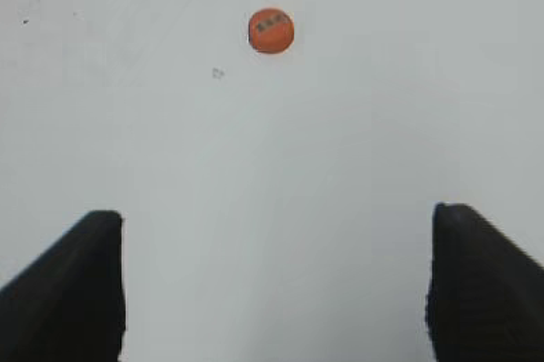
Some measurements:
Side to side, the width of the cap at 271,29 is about 2.8 cm.
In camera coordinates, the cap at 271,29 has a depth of 41.3 cm.
